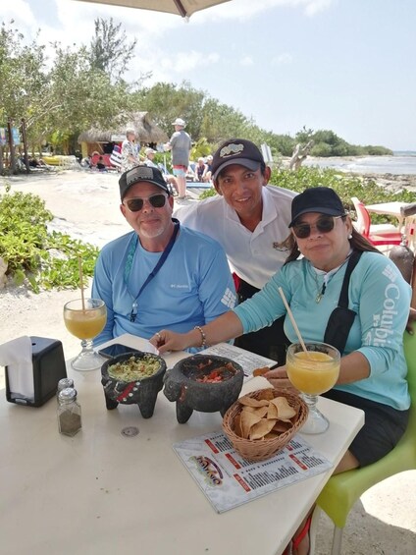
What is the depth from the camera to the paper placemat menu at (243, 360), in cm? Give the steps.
Edges: (199, 352), (275, 364)
Real size across the line of sight ≈ 32.6 cm
Size in pixels = √((275 - 199)² + (364 - 352)²) = 77 px
Focal length ≈ 440 px
Depth = focal length × real size / size in pixels = 440 × 32.6 / 77 = 186.3 cm
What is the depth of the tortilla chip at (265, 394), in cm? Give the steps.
Edges: (259, 395), (274, 395)
Real size across the line of sight ≈ 4.7 cm
Size in pixels = 274 - 259 = 15 px
Depth = focal length × real size / size in pixels = 440 × 4.7 / 15 = 137.9 cm
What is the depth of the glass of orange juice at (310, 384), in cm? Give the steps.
Edges: (312, 341), (312, 434)
Real size across the line of sight ≈ 29.5 cm
Size in pixels = 434 - 341 = 93 px
Depth = focal length × real size / size in pixels = 440 × 29.5 / 93 = 139.6 cm
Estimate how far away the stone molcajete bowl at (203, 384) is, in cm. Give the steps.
Edges: (163, 388), (242, 388)
Real size across the line of sight ≈ 23.9 cm
Size in pixels = 242 - 163 = 79 px
Depth = focal length × real size / size in pixels = 440 × 23.9 / 79 = 133.1 cm
